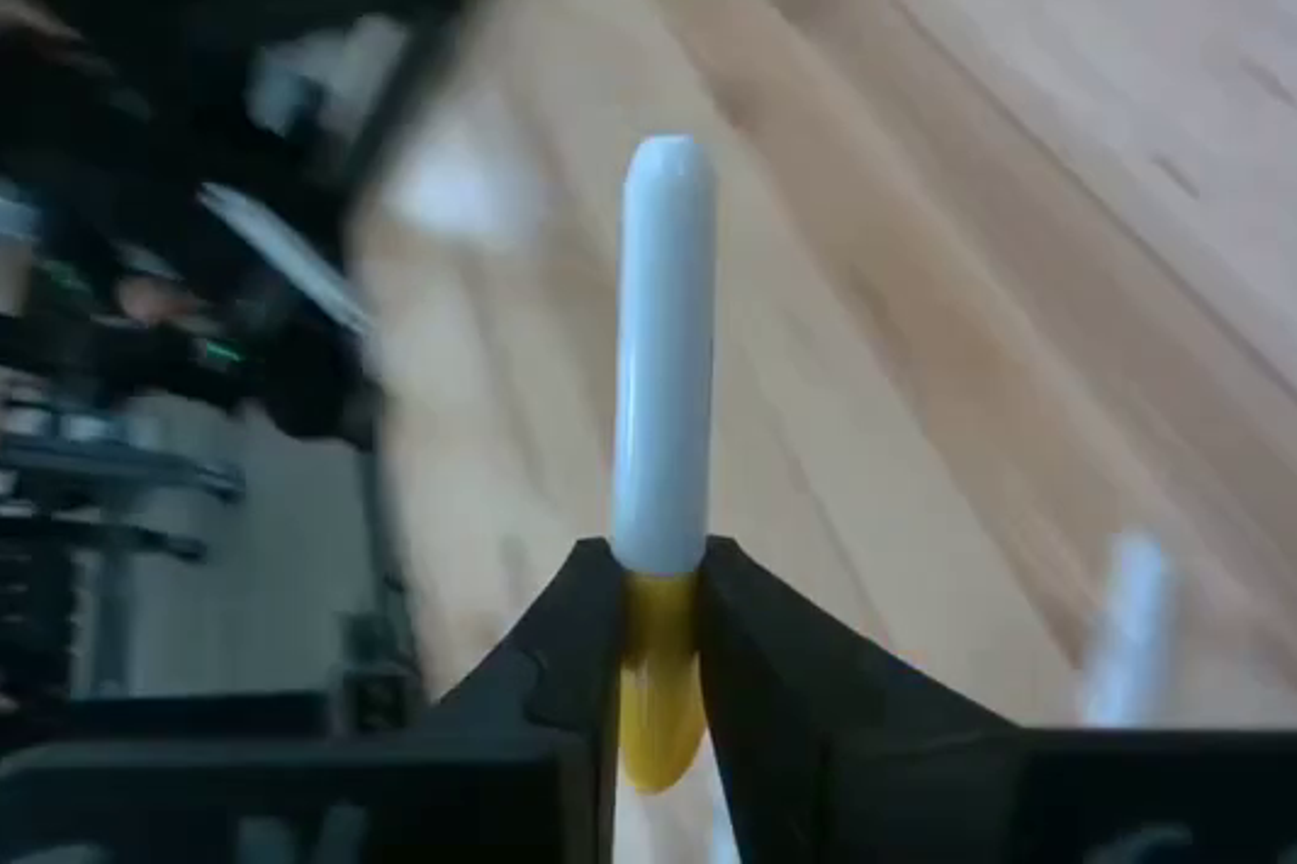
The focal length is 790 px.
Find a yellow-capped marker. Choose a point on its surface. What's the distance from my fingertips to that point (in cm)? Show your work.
Where the fingertips would meet: pixel (654, 565), depth: about 10.9 cm
Yellow-capped marker: pixel (670, 191), depth: about 8.9 cm
Ahead = object depth - fingertip depth = 8.9 - 10.9 = -2.0 cm
Right of the fingertips: about 0.0 cm
Down from the fingertips: about -4.6 cm
Distance = sqrt(ahead^2 + right^2 + down^2) = sqrt((-2.0)^2 + 0.0^2 + (-4.6)^2) = 5.0 cm
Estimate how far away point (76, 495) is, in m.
3.437
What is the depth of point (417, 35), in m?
0.579
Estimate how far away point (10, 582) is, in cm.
324.6
